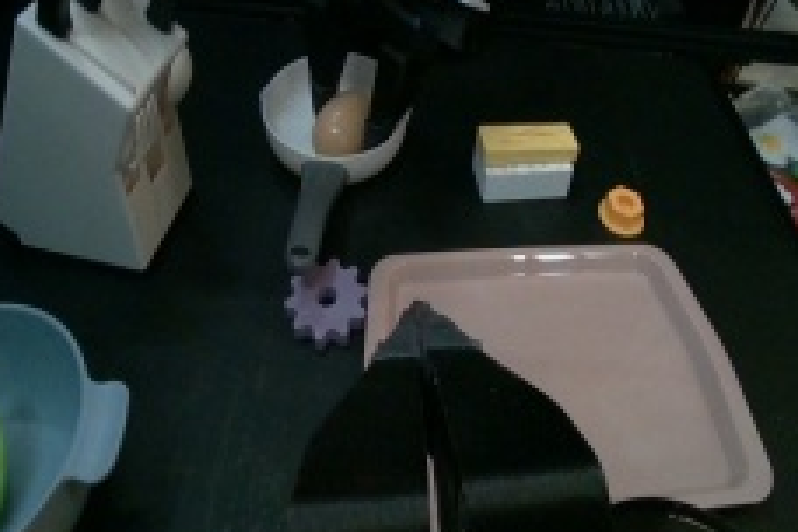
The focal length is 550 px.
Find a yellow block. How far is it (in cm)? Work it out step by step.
Position in the image: (530, 155)
Edge pixels: (474, 162), (575, 162)
Size in the image = 575 - 474 = 101 px
True size ≈ 7.5 cm
Distance from the camera = focal length * true size / size in the image = 550 * 7.5 / 101 = 40.8 cm
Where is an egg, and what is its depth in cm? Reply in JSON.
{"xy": [341, 124], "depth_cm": 38.6}
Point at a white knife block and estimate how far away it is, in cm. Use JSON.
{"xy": [92, 117], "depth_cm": 29.6}
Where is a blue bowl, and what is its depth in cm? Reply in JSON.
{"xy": [22, 414], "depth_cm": 28.5}
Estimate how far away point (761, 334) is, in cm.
35.2
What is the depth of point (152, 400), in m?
0.306
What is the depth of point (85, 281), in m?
0.352
